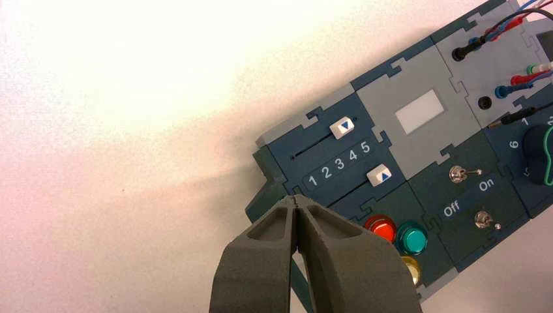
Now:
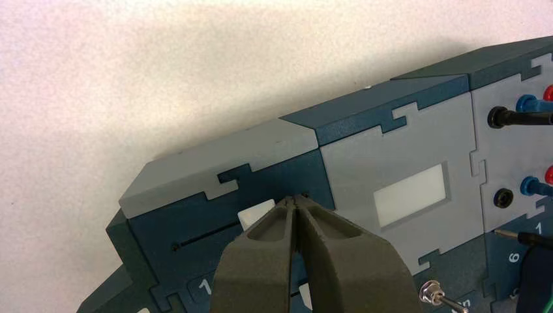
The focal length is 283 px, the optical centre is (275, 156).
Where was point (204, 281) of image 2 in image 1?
[311, 177]
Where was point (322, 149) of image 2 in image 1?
[357, 92]
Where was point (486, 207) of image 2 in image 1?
[474, 111]
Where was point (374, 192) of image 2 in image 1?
[395, 112]
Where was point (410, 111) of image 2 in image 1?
[401, 62]
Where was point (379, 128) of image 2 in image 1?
[386, 75]
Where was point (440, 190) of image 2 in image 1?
[438, 105]
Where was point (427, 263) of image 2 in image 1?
[447, 154]
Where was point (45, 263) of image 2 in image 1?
[205, 220]
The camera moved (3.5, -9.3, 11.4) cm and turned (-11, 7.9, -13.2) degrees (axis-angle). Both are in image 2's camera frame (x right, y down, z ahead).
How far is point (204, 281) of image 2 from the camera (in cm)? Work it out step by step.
Same point in image 1: (311, 177)
Lens distortion: small
Corrected for the turn = (311, 177) rotated by (11, -7.9, 13.2) degrees = (273, 126)
Parallax in y = 126 - 281 = -155 px
Pixels from centre = 126 - 156 = -30 px
Depth = (focal length × move down - pixels from centre × move ahead) / parallax = (283 × (-9.3) - (-30) × 11.4) / (-155) = (-2631.9 - (-342)) / (-155) = -2289.9 / (-155) = 14.8 cm
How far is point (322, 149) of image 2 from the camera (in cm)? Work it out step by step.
Same point in image 1: (357, 92)
Lens distortion: small
Corrected for the turn = (357, 92) rotated by (11, -7.9, 13.2) degrees = (339, 52)
Parallax in y = 52 - 149 = -97 px
Pixels from centre = 52 - 156 = -104 px
Depth = (focal length × move down - pixels from centre × move ahead) / parallax = (283 × (-9.3) - (-104) × 11.4) / (-97) = (-2631.9 - (-1185.6)) / (-97) = -1446.3 / (-97) = 14.9 cm
